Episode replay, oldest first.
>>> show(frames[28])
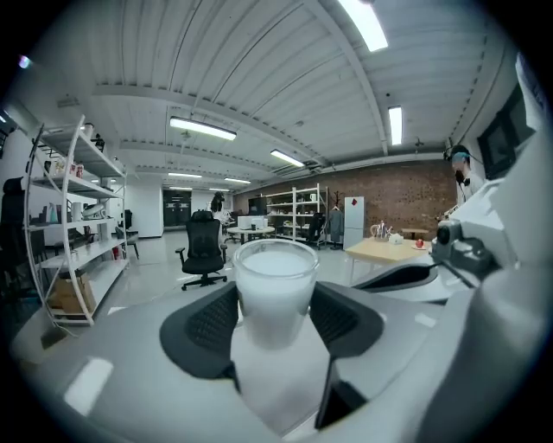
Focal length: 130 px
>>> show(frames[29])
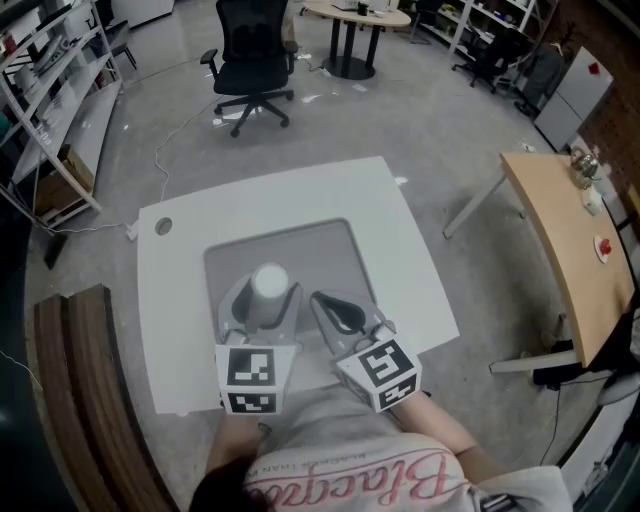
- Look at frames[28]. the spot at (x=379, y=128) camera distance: 1.29 m
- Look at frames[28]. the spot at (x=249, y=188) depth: 4.36 m
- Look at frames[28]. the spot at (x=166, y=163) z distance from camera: 2.65 m
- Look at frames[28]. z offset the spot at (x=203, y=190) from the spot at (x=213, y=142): 2.09 m
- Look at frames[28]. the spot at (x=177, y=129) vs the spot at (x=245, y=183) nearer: The spot at (x=177, y=129)
